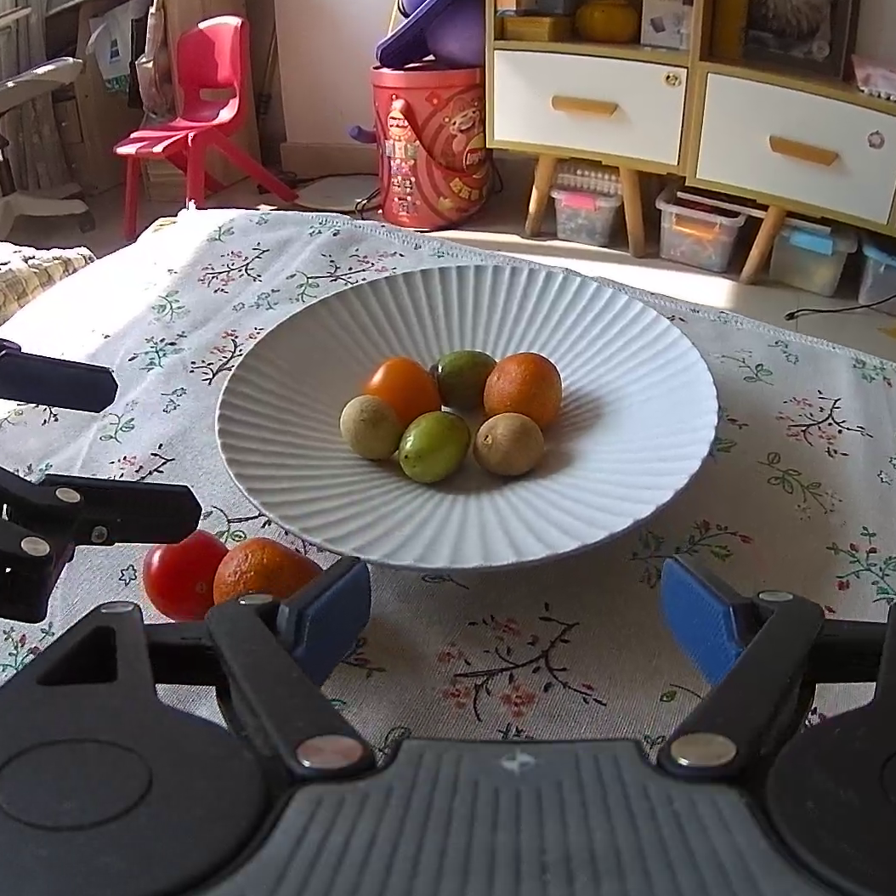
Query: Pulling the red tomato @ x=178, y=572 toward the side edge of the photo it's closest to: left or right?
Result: Left
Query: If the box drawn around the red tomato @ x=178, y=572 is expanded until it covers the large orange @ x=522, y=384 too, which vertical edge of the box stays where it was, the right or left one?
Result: Left
